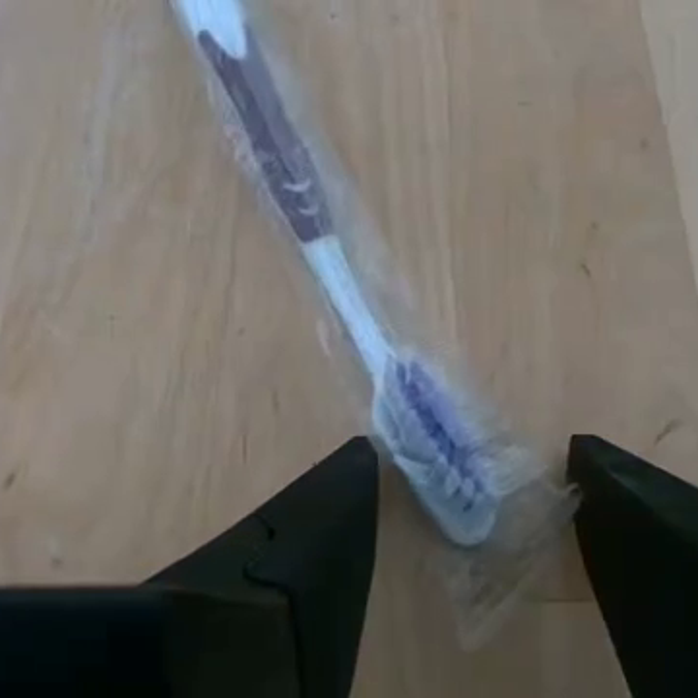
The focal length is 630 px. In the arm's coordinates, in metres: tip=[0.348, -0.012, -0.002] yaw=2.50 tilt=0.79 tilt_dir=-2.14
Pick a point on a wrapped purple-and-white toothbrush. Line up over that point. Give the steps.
Wrapped purple-and-white toothbrush: at (342, 299)
Going straight down, the gripper lands at: (472, 462)
Offset right in the image ≈ -0.026 m
Offset up in the image ≈ 0.033 m
Image right, in the arm's axes = (cos(yaw), sin(yaw)) = (cos(2.50), sin(2.50)) = (-0.801, 0.598)
Image up, in the arm's axes = (-sin(yaw), cos(yaw)) = (-0.598, -0.801)
Move = offset right · image right + offset up · image up = -0.026 · (-0.801, 0.598) + 0.033 · (-0.598, -0.801) = (0.001, -0.042) m
New position = tip + move = (0.348, -0.012) + (0.001, -0.042) = (0.349, -0.054) m
Length of the move = √(0.001² + (-0.042)²) = 0.042 m
Lined up already (within 0.02 m)? 0.042 ≥ 0.02, so no
